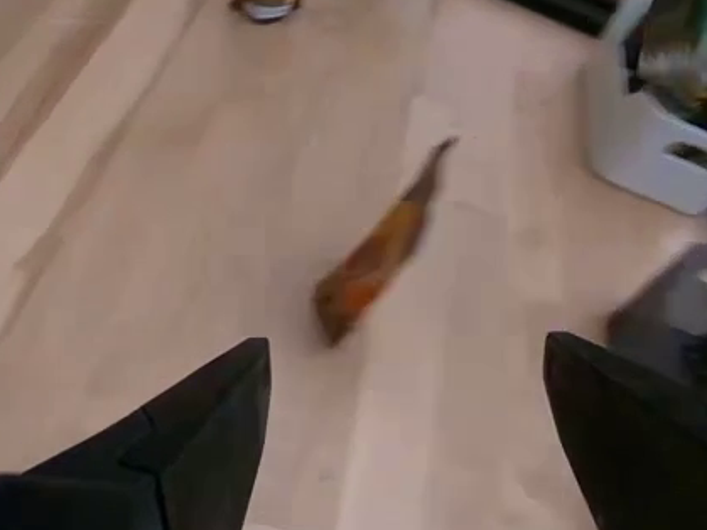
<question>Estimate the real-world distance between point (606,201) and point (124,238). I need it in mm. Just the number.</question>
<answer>389</answer>
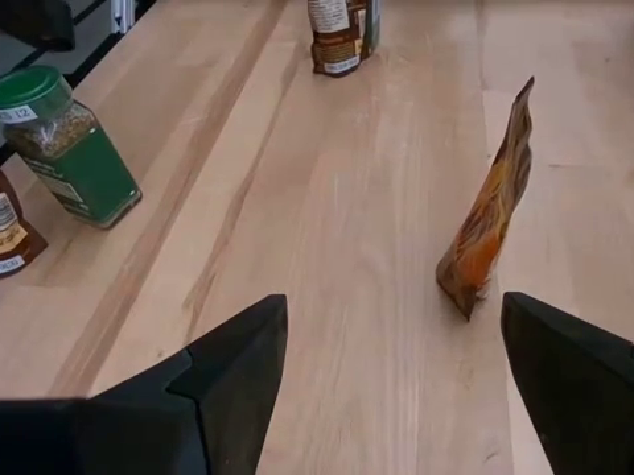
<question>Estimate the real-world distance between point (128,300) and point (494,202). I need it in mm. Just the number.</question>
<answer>235</answer>
